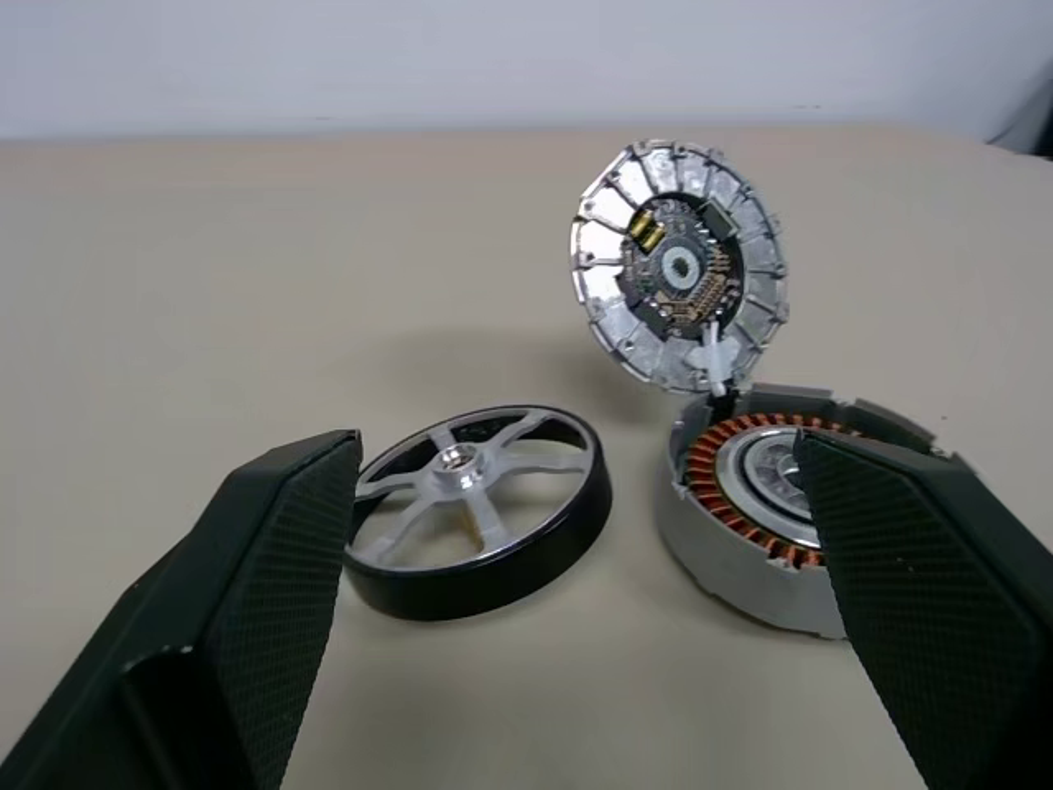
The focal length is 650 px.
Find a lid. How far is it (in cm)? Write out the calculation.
Position in the image: (678, 264)
Edges: (594, 183), (762, 351)
Apparent size = √((762 - 594)² + (351 - 183)²) = 238 px
True size ≈ 8.6 cm
Depth = focal length · true size / apparent size = 650 · 8.6 / 238 = 23.5 cm
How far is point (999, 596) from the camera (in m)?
0.060
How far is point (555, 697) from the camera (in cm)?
15.2
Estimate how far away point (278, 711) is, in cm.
7.0
